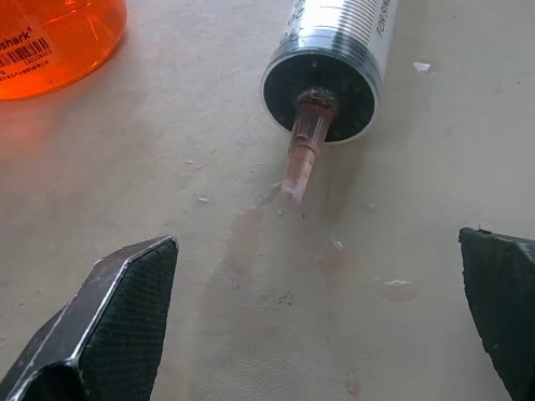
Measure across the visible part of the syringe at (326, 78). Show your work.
Actual size ≈ 3.2 cm
Edges: (267, 66), (380, 89)
Size in pixels = √((380 - 267)² + (89 - 66)²) = 115 px
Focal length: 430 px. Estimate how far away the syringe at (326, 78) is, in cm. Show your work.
Depth = focal length · actual size / size in pixels = 430 · 3.2 / 115 = 12.0 cm
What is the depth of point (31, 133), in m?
0.15
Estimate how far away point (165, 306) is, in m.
0.09
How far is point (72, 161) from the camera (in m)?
0.14
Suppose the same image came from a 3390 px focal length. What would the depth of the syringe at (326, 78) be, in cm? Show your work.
Depth = focal length · actual size / size in pixels = 3390 · 3.2 / 115 = 94.3 cm
